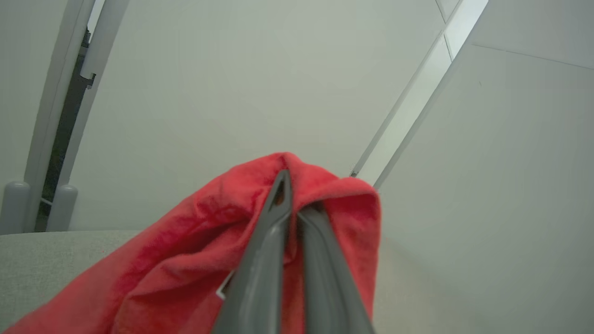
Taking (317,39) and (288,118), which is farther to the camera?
(288,118)

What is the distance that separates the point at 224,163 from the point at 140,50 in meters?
0.354

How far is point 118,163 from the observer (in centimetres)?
52.3

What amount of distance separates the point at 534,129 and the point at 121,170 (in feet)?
3.892

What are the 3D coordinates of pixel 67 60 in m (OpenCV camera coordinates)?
(-0.412, -0.189, 0.388)

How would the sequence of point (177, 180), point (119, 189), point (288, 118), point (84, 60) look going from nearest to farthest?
point (84, 60) → point (119, 189) → point (177, 180) → point (288, 118)

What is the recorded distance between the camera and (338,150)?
1.017 metres

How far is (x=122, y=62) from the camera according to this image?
43.6cm

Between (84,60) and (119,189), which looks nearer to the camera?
(84,60)

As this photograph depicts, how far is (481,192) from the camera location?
0.775 metres

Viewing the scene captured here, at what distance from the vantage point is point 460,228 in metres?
0.785

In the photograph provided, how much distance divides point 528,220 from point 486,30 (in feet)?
2.277

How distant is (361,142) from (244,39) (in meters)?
0.730

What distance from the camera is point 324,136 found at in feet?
2.991

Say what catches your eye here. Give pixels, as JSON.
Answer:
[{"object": "seat", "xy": [41, 264]}, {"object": "red garment", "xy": [185, 260]}]

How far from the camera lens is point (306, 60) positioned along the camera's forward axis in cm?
67.8

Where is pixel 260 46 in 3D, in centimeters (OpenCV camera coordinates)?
(-9.0, -30.5, 58.0)

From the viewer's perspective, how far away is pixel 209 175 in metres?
0.688
